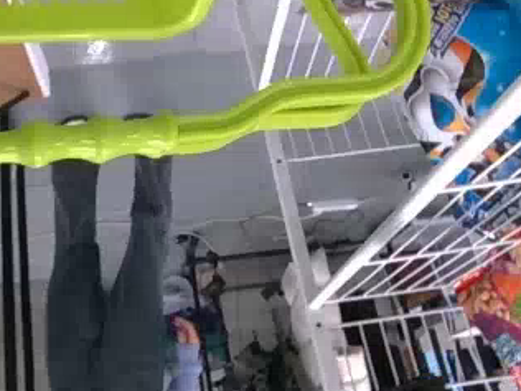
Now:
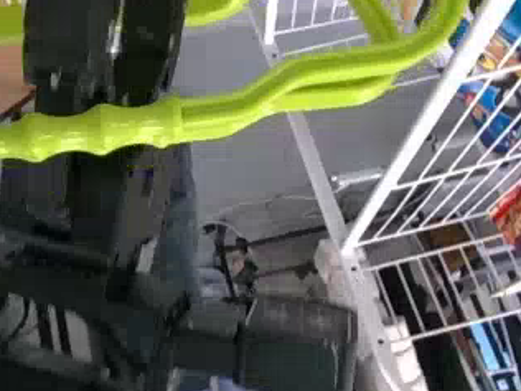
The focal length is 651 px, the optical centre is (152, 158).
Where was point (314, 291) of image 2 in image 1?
[278, 316]
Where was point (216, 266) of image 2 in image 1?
[185, 275]
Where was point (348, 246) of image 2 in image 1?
[317, 301]
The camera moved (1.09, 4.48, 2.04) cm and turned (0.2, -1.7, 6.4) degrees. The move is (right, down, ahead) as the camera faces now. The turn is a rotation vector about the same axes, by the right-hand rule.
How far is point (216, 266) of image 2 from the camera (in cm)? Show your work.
Same point in image 1: (185, 275)
Lens distortion: small
With the camera's turn undone = (185, 275) rotated by (-0.2, 1.7, -6.4) degrees = (217, 272)
Disparity in y = 272 - 266 = 6 px, too small to triangulate
Estimated depth ≈ 324.9 cm
